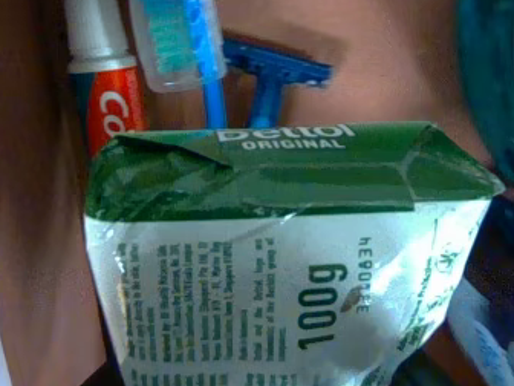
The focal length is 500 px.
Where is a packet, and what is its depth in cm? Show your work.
Position in the image: (280, 236)
Endpoints: (98, 293), (456, 284)
Size in pixels = sqrt((456 - 98)**2 + (293 - 284)**2) = 358 px
Real size ~ 4.7 cm
Distance from the camera = focal length * real size / size in pixels = 500 * 4.7 / 358 = 6.6 cm
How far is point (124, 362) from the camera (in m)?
0.065
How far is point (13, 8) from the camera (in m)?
0.141
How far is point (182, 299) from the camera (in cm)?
6.2
